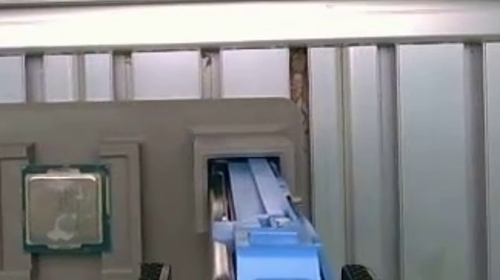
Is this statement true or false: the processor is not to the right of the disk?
true
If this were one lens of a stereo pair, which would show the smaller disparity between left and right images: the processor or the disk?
the processor
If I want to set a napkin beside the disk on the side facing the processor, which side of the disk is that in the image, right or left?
left
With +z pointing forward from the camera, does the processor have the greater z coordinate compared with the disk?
yes
